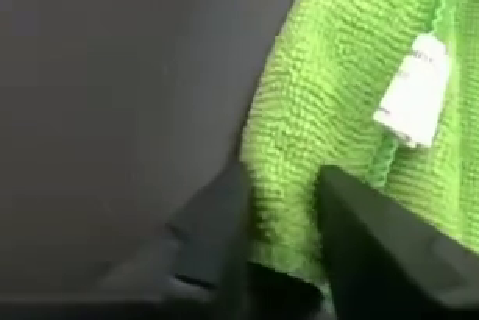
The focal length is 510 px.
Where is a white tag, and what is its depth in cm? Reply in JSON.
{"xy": [414, 94], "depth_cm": 11.5}
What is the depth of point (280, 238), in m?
0.102
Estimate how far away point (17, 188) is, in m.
0.115
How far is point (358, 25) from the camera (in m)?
0.116
